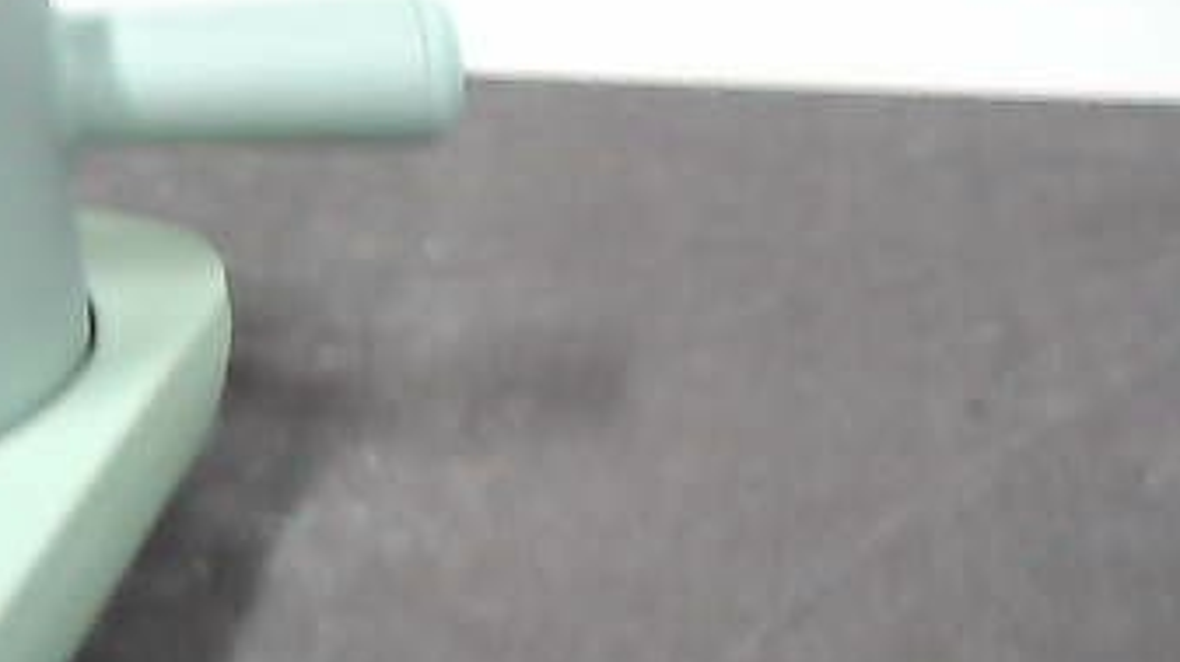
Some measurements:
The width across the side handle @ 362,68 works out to 1.1 inches.
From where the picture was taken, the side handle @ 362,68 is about 13.0 inches away.
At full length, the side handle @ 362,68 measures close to 3.2 inches.
